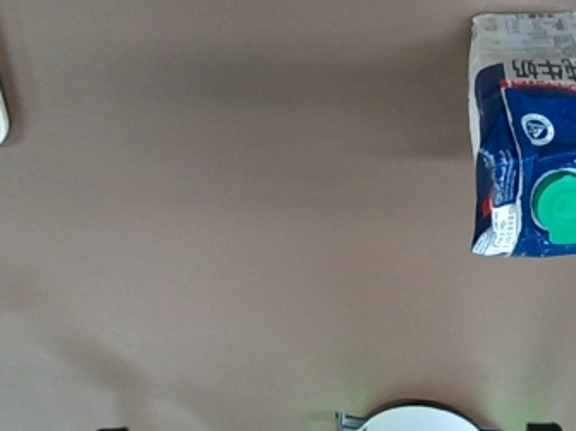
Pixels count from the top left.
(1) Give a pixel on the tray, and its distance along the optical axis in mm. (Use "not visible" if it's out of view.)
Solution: not visible
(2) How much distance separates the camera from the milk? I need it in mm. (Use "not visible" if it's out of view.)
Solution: 313 millimetres
